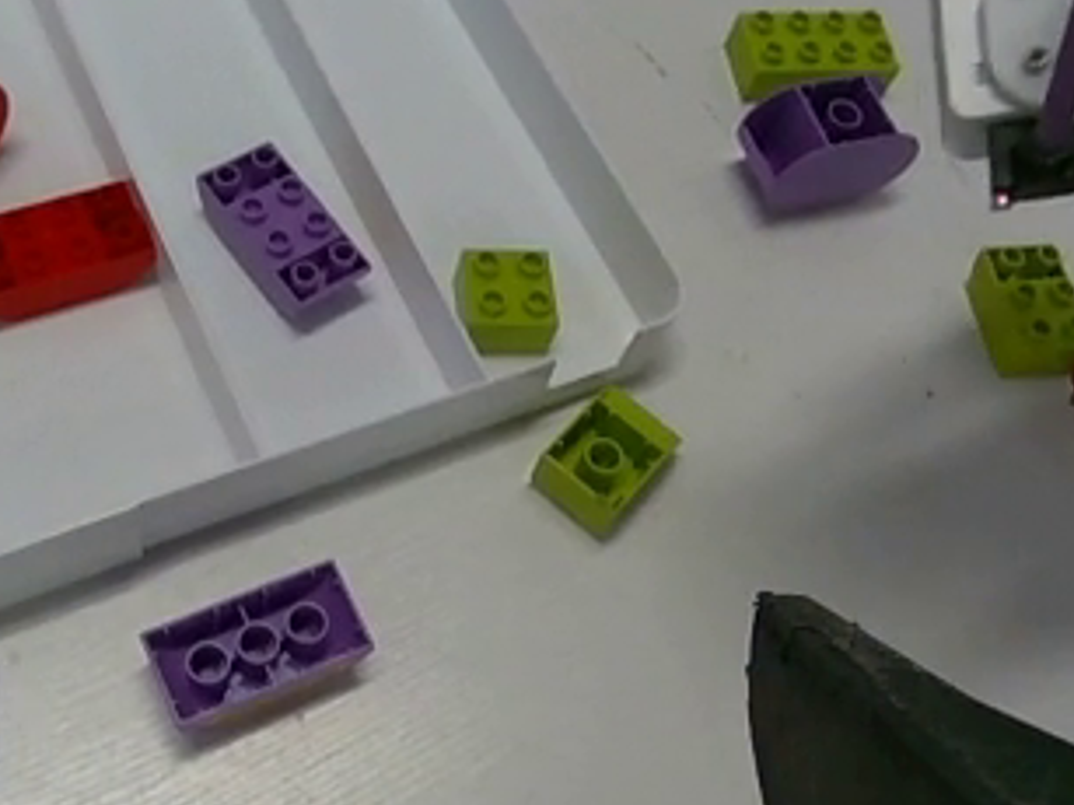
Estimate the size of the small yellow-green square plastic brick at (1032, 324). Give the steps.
Real size ≈ 4.9 cm
Edges: (1004, 250), (1050, 371)
Size in the image = √((1050 − 1004)² + (371 − 250)²) = 129 px
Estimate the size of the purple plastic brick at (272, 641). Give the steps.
Real size ≈ 6.2 cm
Edges: (166, 684), (355, 609)
Size in the image = √((355 − 166)² + (684 − 609)²) = 203 px
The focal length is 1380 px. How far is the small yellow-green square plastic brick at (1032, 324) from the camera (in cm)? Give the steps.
Distance = focal length × real size ÷ size in the image = 1380 × 4.9 ÷ 129 = 52.4 cm
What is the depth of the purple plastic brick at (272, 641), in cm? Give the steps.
Distance = focal length × real size ÷ size in the image = 1380 × 6.2 ÷ 203 = 42.1 cm
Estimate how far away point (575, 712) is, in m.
0.44
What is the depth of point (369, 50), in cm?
54.6
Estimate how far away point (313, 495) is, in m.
0.46
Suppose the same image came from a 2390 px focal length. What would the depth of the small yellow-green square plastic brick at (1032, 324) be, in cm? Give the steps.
Distance = focal length × real size ÷ size in the image = 2390 × 4.9 ÷ 129 = 90.8 cm
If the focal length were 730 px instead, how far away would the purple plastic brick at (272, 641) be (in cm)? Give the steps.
Distance = focal length × real size ÷ size in the image = 730 × 6.2 ÷ 203 = 22.3 cm
